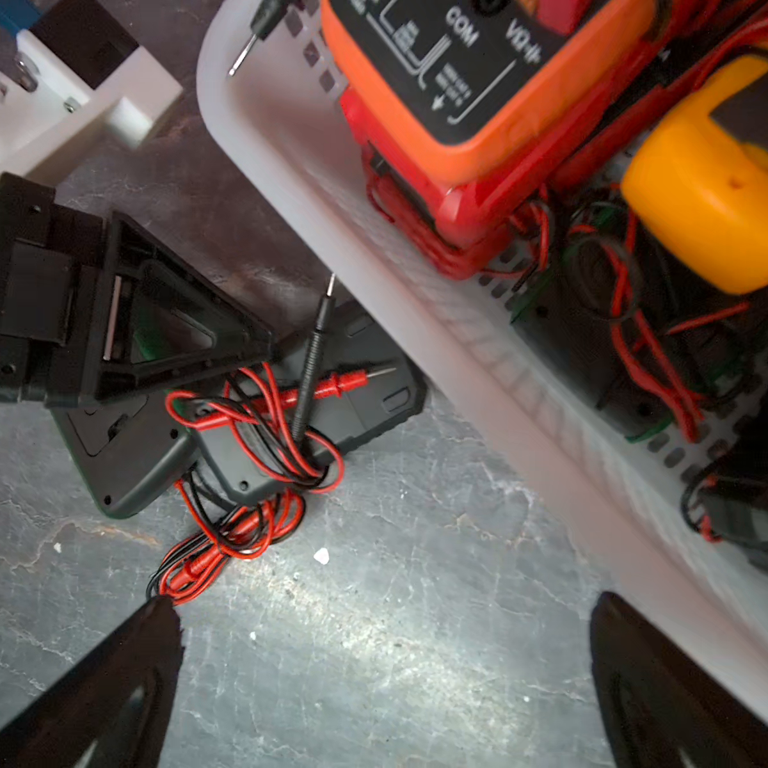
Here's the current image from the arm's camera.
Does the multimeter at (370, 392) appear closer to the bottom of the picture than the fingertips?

No

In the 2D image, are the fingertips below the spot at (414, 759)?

No

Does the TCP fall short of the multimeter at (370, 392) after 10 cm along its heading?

Yes

